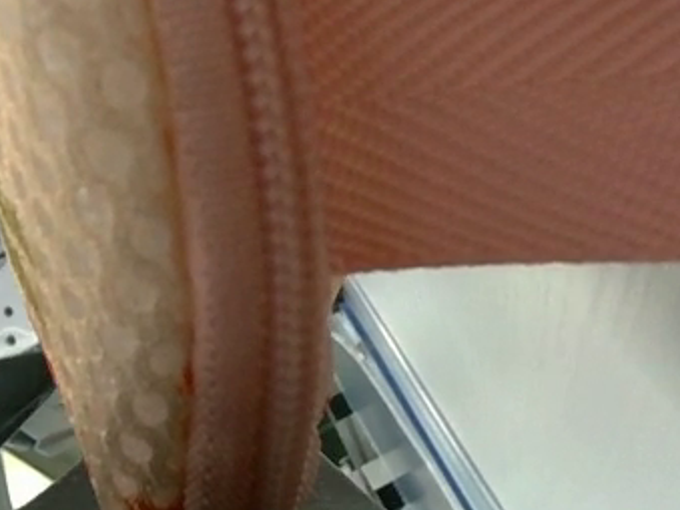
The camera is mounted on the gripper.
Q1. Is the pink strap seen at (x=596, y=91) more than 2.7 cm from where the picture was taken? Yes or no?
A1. yes

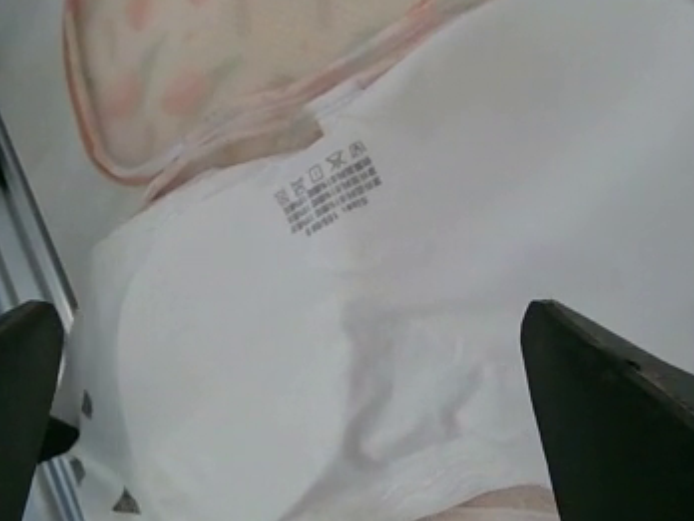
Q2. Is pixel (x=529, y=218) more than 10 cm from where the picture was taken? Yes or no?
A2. yes

